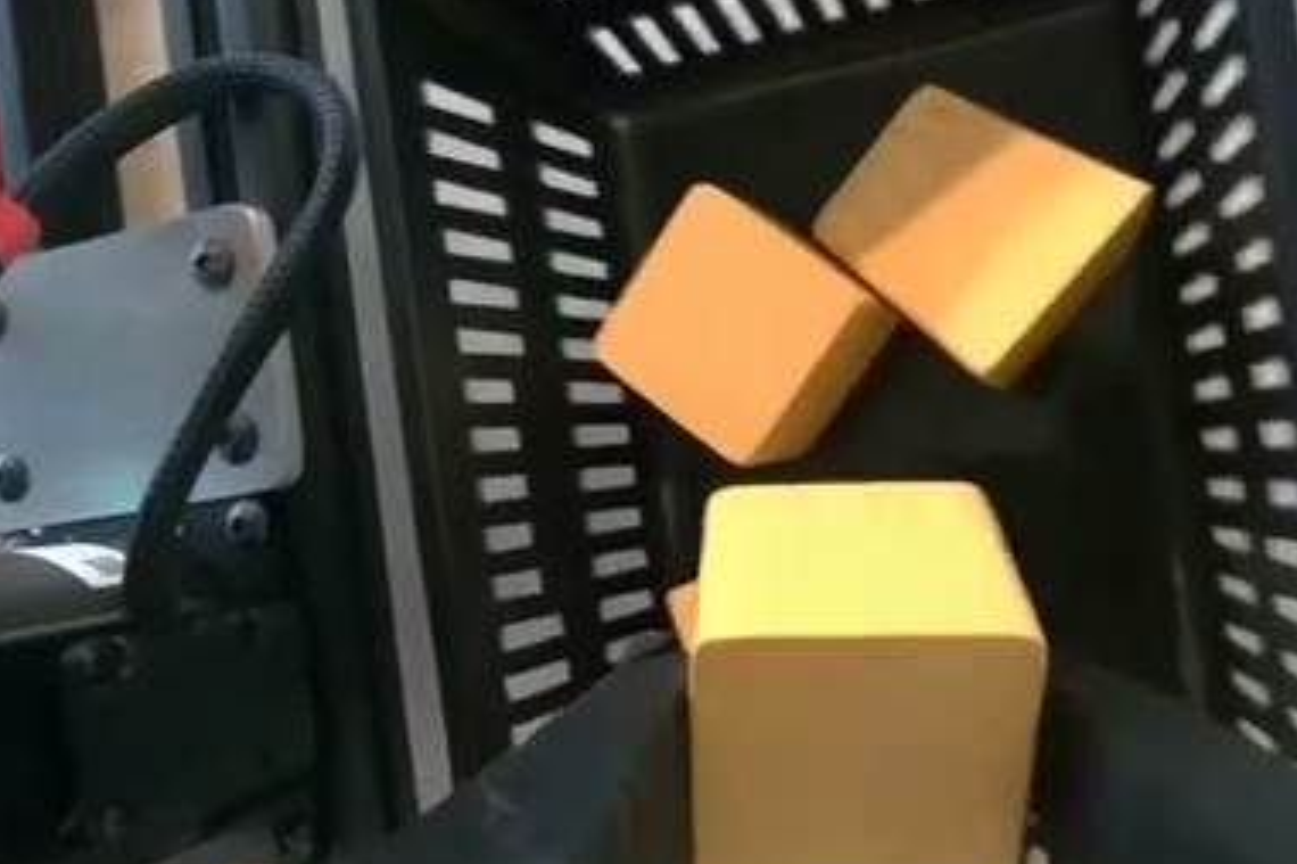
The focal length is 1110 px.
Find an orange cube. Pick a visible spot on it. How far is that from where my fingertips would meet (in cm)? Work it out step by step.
Where the fingertips would meet: at (866, 687), depth ≈ 11.0 cm
Orange cube: at (865, 691), depth ≈ 9.1 cm
Forward = object depth - fingertip depth = 9.1 - 11.0 = -1.9 cm
Right of the fingertips ≈ -0.2 cm
Down from the fingertips ≈ -0.3 cm
Straight-line distance = √(forward² + right² + down²) = √((-1.9)² + (-0.2)² + (-0.3)²) = 1.9 cm
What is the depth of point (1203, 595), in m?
0.164
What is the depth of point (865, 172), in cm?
16.3
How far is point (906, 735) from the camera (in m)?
0.092
